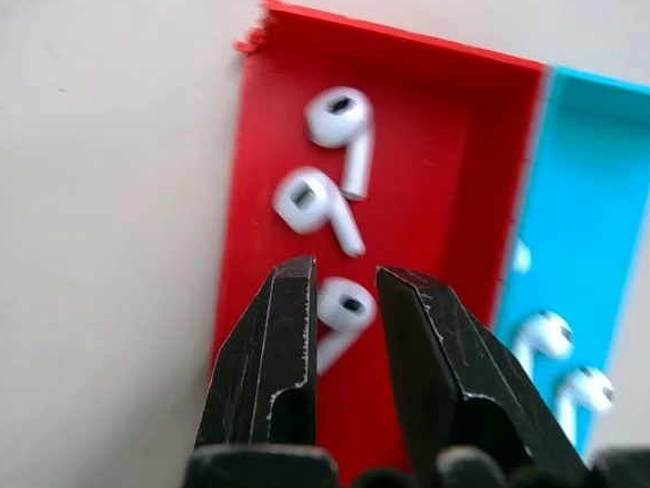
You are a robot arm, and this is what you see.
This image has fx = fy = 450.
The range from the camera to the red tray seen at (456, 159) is 14.3 cm.
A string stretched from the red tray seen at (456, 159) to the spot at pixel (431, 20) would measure 4.1 cm.
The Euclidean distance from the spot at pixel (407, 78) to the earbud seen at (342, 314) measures 7.1 cm.
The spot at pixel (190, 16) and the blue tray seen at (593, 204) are 14.2 cm apart.
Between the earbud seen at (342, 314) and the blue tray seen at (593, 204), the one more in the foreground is the earbud.
